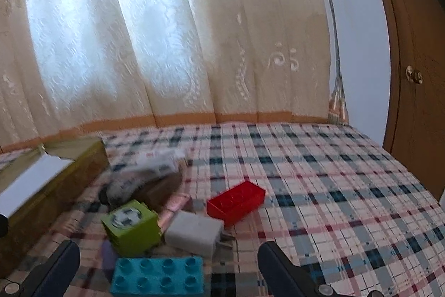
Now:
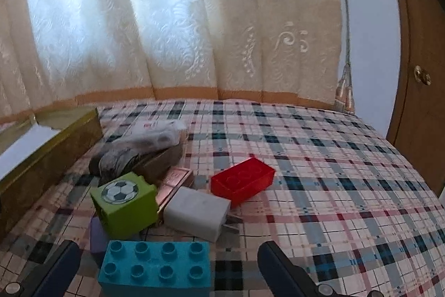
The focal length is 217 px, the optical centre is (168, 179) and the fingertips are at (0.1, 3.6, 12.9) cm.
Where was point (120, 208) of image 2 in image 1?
[127, 231]
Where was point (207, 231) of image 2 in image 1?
[203, 249]
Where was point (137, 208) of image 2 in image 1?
[142, 232]
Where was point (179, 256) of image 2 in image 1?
[176, 269]
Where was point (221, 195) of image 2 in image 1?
[216, 217]
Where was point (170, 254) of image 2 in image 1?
[169, 267]
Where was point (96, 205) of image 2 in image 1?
[107, 229]
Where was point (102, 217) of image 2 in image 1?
[112, 239]
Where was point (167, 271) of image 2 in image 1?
[167, 281]
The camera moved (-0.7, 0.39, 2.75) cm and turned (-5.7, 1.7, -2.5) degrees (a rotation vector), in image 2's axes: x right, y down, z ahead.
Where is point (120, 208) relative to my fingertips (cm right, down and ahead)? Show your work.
Match in image 1: (127, 231)
Lens distortion: small
Corrected for the turn = (127, 231) rotated by (5.7, -1.7, 2.5) degrees = (119, 207)
Disparity in x = 119 - 120 = -1 px, too small to triangulate
Estimated depth ≈ 13.9 cm
Right of the camera = (x - centre x) * depth / focal length = (120 - 168) * 13.9 / 217 = -3.1 cm
Down from the camera = (y - centre y) * depth / focal length = (208 - 179) * 13.9 / 217 = 1.9 cm
From the fingertips = (right, down, depth) - fingertips = (-3.1, 1.9, 13.9) - (0.1, 3.6, 12.9) = (-3.2, -1.7, 1.0) cm
Between the fingers? maybe
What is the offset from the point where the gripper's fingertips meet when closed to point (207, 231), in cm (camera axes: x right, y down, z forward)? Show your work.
Match in image 1: (203, 249)
Lens distortion: small
Corrected for the turn = (203, 249) rotated by (5.7, -1.7, 2.5) degrees = (193, 227)
Disparity in x = 193 - 207 = -14 px
Pixels from centre = 193 - 168 = 25 px
Depth = (focal length * move right - pixels from centre * move ahead) / disparity = (217 * (-0.7) - 25 * 2.75) / (-14) = (-151.9 - 68.75) / (-14) = -220.65 / (-14) = 15.8 cm
Right of the camera ≈ 3.0 cm
Down from the camera ≈ 3.9 cm
From the fingertips = (right, down, depth) - fingertips = (3.0, 3.9, 15.8) - (0.1, 3.6, 12.9) = (2.9, 0.3, 2.9) cm
Between the fingers? no
